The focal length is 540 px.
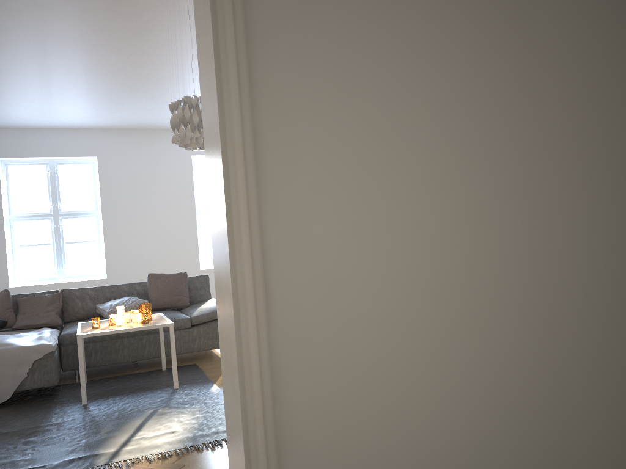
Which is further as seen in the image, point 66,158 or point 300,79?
point 66,158

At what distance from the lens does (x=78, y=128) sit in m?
7.46

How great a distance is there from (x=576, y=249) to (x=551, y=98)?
1.25 ft

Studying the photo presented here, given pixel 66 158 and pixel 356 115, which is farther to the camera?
pixel 66 158

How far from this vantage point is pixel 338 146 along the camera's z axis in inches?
43.6

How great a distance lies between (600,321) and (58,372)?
4.10 metres

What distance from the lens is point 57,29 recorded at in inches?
161

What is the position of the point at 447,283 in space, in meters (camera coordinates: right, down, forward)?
(0.30, 0.09, 1.21)

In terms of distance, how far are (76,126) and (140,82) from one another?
228 cm

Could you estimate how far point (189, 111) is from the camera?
3.49 metres

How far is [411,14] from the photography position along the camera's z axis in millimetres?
1179

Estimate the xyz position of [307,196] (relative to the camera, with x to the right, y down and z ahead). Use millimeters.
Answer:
(-10, -92, 1079)

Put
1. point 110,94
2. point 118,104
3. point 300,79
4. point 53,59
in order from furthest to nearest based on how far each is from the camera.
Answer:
1. point 118,104
2. point 110,94
3. point 53,59
4. point 300,79

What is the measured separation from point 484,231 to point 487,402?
0.39m

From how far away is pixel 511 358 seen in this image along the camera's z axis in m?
1.27

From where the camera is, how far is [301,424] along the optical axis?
1067 millimetres

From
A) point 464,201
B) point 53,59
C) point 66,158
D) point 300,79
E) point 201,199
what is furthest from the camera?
point 201,199

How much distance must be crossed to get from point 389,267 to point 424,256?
9 cm

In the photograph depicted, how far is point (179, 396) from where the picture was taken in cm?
390

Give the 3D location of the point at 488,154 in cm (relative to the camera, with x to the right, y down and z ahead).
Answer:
(41, -21, 126)

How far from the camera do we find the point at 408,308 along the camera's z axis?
1.17 m

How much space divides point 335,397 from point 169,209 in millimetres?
7216

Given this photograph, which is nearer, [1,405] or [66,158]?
[1,405]
